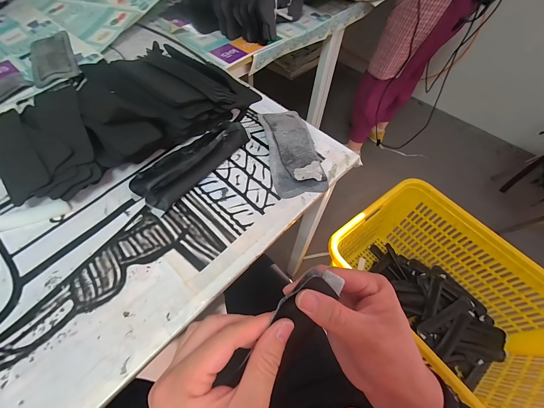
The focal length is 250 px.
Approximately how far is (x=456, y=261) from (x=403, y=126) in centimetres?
91.5

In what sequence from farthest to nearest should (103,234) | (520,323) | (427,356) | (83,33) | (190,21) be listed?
(520,323) > (190,21) > (83,33) > (427,356) > (103,234)

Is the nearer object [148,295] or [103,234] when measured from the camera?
[148,295]

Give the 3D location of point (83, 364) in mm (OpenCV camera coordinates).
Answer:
(-224, 192, 295)

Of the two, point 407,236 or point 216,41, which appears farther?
point 407,236

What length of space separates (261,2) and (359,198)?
110.3cm

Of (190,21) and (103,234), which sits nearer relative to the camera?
(103,234)

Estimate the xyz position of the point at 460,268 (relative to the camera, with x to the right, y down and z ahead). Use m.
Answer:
(0.784, 0.267, 1.030)

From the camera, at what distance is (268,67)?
2153mm

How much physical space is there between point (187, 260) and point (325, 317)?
9.60 inches

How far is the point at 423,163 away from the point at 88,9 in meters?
1.945

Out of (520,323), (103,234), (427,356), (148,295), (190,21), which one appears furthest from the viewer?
(520,323)

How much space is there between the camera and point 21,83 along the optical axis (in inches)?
23.04

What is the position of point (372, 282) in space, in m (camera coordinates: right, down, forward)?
(0.089, 0.069, 0.220)

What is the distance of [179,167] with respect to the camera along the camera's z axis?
44.6 cm

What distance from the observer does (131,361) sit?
299 millimetres

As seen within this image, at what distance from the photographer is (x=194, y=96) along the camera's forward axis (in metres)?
0.462

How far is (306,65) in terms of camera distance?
220.4cm

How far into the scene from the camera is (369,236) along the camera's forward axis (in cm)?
125.0

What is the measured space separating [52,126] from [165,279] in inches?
13.46

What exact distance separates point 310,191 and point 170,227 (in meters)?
0.244

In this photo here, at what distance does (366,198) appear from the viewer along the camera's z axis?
1.502 m

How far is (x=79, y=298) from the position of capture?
13.15 inches
